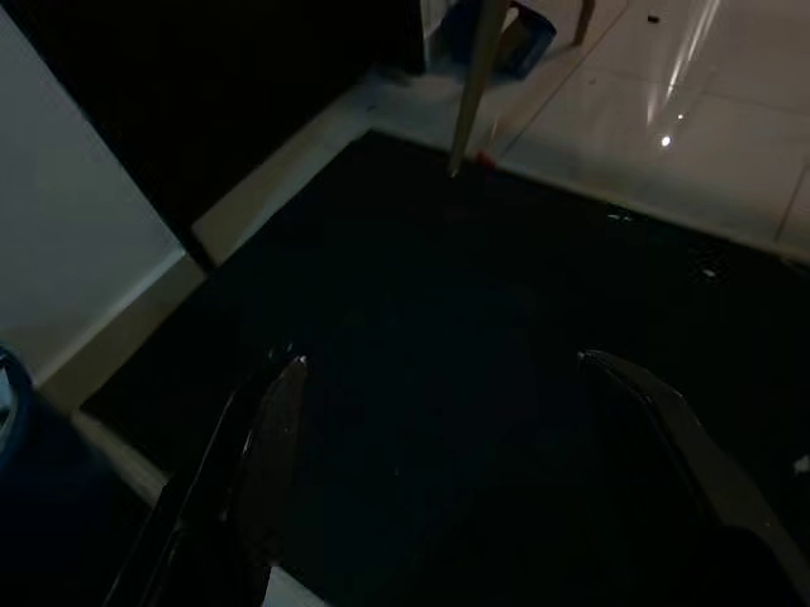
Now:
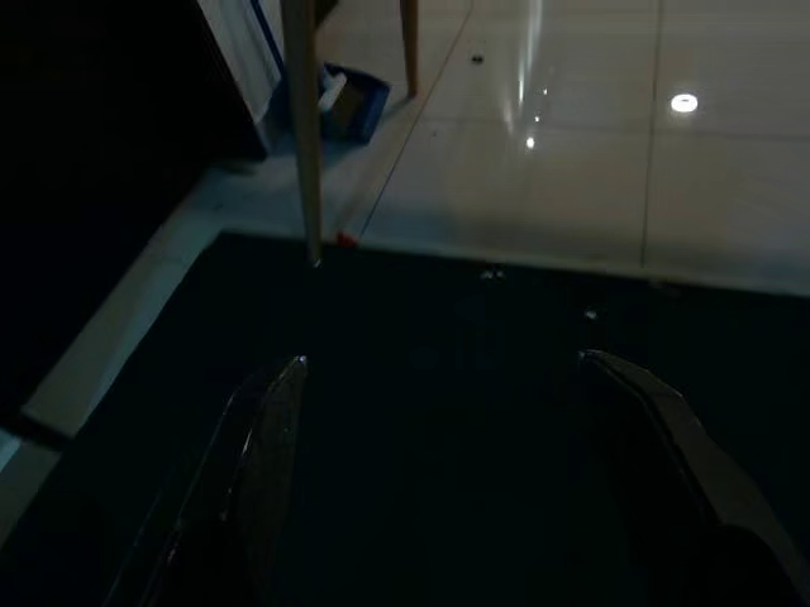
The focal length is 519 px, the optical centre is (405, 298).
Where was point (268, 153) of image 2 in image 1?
[427, 69]
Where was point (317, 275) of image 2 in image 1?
[451, 185]
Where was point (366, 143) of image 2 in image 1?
[522, 78]
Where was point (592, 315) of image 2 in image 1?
[711, 274]
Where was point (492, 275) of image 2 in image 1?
[620, 218]
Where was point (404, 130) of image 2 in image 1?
[562, 73]
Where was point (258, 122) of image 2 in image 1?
[427, 36]
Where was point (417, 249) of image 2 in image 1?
[550, 181]
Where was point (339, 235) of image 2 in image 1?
[480, 154]
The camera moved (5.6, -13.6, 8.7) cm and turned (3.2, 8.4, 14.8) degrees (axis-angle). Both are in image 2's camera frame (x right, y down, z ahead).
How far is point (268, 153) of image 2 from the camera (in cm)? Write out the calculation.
Same point in image 1: (427, 69)
Lens distortion: small
Without the rotation = (427, 69) rotated by (-3.2, -8.4, -14.8) degrees = (297, 112)
Shift in y = 112 - 153 = -41 px
Pixels from centre = 112 - 298 = -186 px
Depth = (focal length × move down - pixels from centre × move ahead) / shift = (519 × (-13.6) - (-186) × 8.7) / (-41) = (-7058.4 - (-1618.2)) / (-41) = -5440.2 / (-41) = 132.7 cm
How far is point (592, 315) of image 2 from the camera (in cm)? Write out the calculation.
Same point in image 1: (711, 274)
Lens distortion: small
Without the rotation = (711, 274) rotated by (-3.2, -8.4, -14.8) degrees = (604, 241)
Shift in y = 241 - 315 = -74 px
Pixels from centre = 241 - 298 = -57 px
Depth = (focal length × move down - pixels from centre × move ahead) / shift = (519 × (-13.6) - (-57) × 8.7) / (-74) = (-7058.4 - (-495.9)) / (-74) = -6562.5 / (-74) = 88.7 cm
